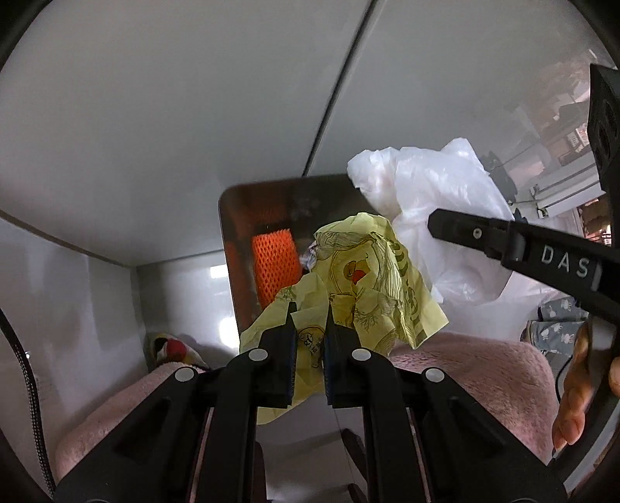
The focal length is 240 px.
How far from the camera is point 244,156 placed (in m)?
0.194

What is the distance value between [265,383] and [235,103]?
0.512ft

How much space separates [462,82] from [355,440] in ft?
2.351

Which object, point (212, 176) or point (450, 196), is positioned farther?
point (212, 176)

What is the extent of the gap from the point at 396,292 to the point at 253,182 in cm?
18.7

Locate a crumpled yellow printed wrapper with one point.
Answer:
(360, 279)

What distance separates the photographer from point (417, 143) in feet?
0.724

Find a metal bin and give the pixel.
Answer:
(233, 248)

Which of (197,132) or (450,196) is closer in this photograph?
(450,196)

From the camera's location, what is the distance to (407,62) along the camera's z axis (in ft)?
0.360

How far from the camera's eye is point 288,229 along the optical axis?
37.9 centimetres

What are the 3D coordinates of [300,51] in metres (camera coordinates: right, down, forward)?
(-0.006, -0.111, 0.098)

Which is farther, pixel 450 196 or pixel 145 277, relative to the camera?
pixel 145 277

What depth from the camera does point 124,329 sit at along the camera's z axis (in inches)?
14.30

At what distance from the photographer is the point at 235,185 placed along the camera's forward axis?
23.8cm

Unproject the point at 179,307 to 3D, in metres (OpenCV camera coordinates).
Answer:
(-0.322, 0.141, 0.508)

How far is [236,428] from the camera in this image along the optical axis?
0.147 ft

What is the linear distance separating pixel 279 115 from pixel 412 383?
176 millimetres

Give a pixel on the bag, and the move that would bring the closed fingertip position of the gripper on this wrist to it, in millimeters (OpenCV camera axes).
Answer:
[413, 235], offset (61, -43, 1)

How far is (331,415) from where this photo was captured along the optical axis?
53.7cm
